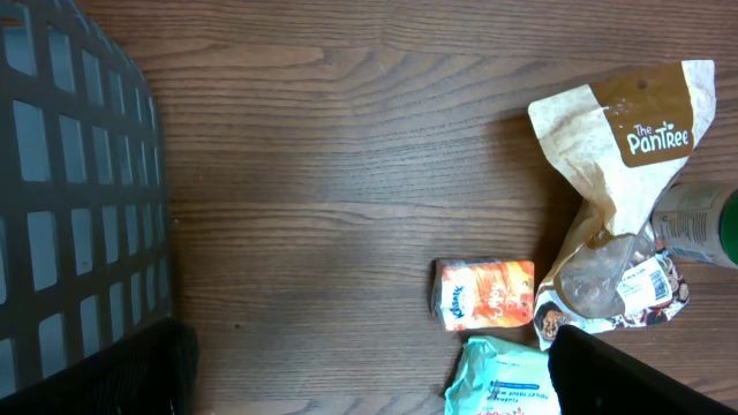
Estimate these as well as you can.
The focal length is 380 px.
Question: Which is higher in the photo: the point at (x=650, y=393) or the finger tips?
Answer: The finger tips are higher in the photo.

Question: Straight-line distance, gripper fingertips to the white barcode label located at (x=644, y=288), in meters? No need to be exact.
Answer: The white barcode label located at (x=644, y=288) is 0.31 meters away.

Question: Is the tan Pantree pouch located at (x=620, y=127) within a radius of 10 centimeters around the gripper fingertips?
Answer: Nope

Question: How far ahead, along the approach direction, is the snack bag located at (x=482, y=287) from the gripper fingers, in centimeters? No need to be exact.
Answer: It's 16 centimeters.

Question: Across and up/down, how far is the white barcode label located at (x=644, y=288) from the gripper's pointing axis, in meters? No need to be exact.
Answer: Aligning the claw with the white barcode label located at (x=644, y=288) in the gripper's own frame takes 0.22 meters to the right and 0.12 meters down.

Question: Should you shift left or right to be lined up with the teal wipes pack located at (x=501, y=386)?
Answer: Right.

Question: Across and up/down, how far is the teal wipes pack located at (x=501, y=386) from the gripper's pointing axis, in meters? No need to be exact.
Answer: The sideways and vertical offset from the gripper's axis to the teal wipes pack located at (x=501, y=386) is 0.10 meters to the right and 0.18 meters down.

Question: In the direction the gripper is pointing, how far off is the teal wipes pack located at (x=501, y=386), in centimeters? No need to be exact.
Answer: The teal wipes pack located at (x=501, y=386): 13 centimeters.

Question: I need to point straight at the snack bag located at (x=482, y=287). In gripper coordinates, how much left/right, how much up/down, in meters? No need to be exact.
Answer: To center the snack bag located at (x=482, y=287) on the tool axis, the gripper moves 0.09 meters to the right and 0.11 meters down.

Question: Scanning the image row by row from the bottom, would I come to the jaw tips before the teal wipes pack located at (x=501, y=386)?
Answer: Nope.

